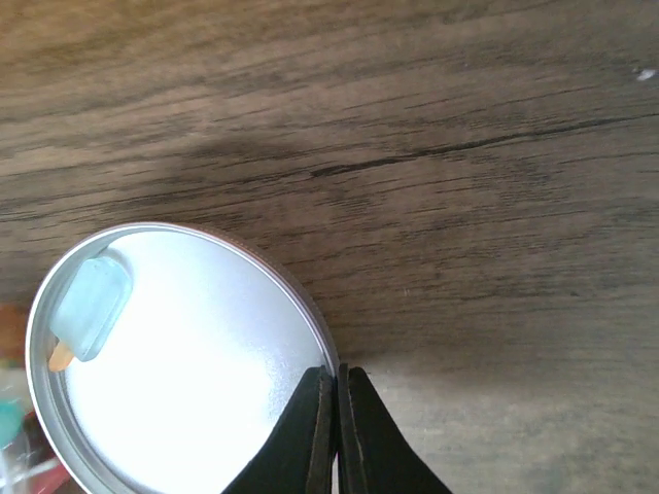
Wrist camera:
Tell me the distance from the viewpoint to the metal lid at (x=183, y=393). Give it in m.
0.11 m
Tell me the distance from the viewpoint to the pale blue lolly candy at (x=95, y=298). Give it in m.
0.11 m
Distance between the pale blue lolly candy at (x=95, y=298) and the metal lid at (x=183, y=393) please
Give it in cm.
4 cm
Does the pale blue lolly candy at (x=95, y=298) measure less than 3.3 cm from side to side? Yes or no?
yes
